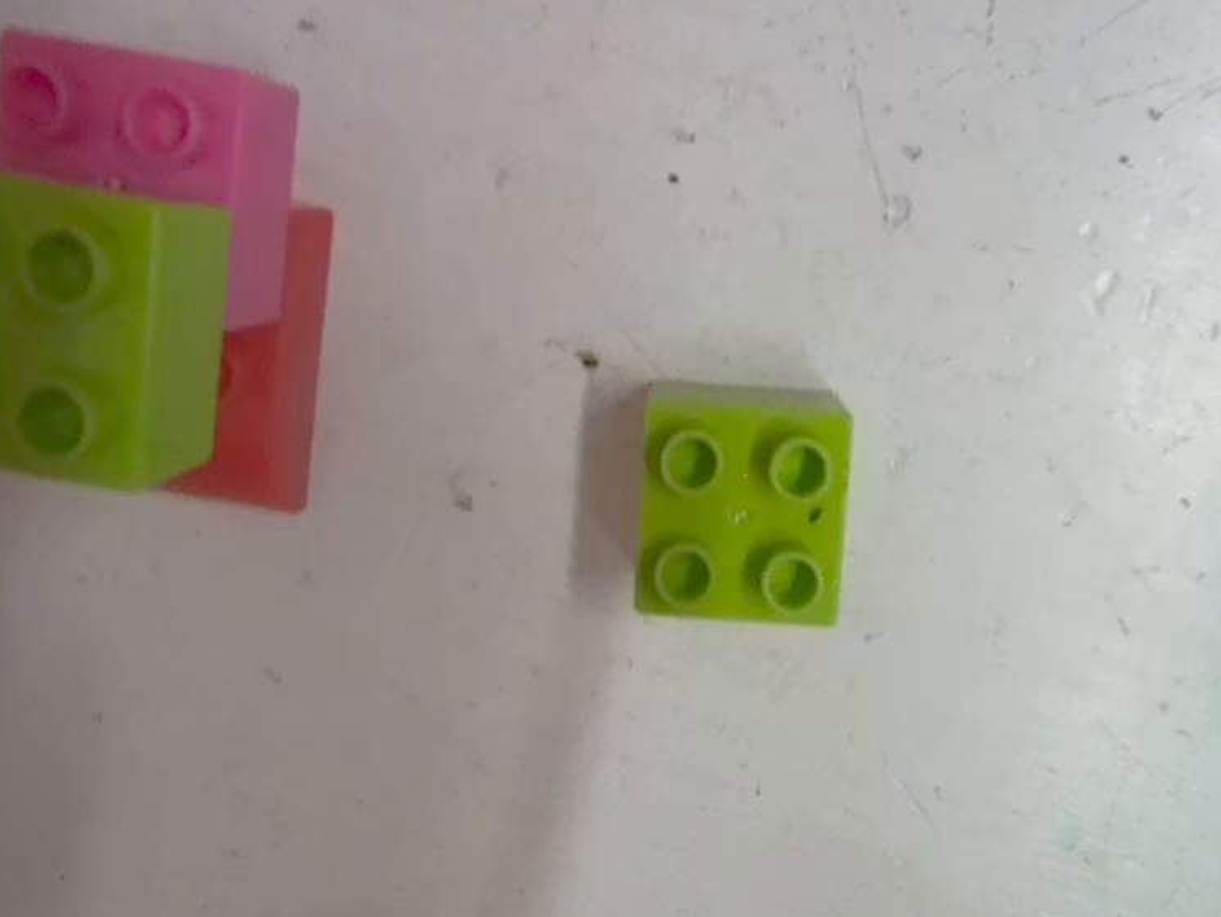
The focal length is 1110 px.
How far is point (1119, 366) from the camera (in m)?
0.181
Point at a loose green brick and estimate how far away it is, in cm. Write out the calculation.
Pixel: (742, 502)
Edge pixels: (734, 620), (751, 389)
Size in pixels = sqrt((751 - 734)^2 + (620 - 389)^2) = 232 px
Real size: about 3.3 cm
Distance = focal length * real size / size in pixels = 1110 * 3.3 / 232 = 15.8 cm
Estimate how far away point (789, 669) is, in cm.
19.0
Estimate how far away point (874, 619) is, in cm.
18.9
